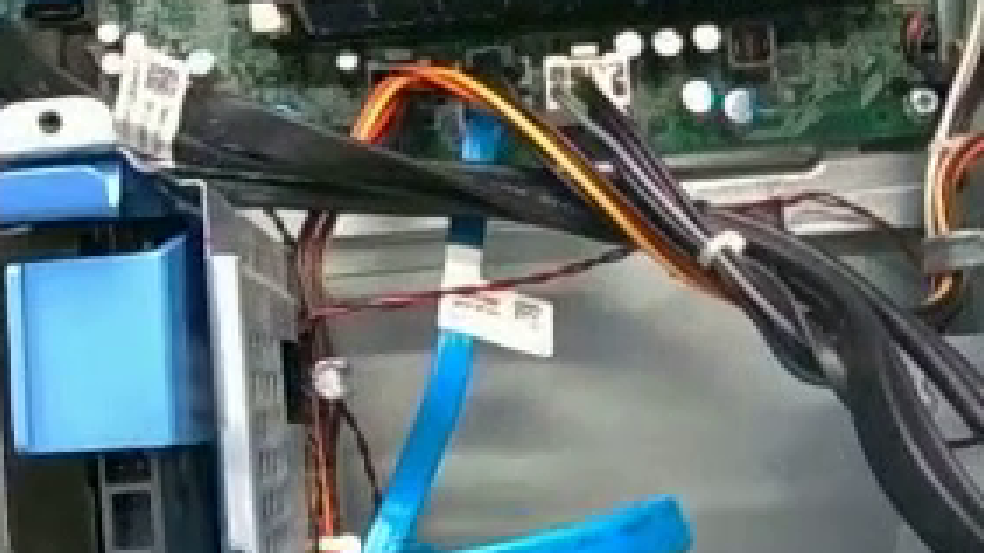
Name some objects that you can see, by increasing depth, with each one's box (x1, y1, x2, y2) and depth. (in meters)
- blue plastic latch: [4, 238, 214, 455], 0.187 m
- black cable bundle: [175, 88, 613, 242], 0.262 m

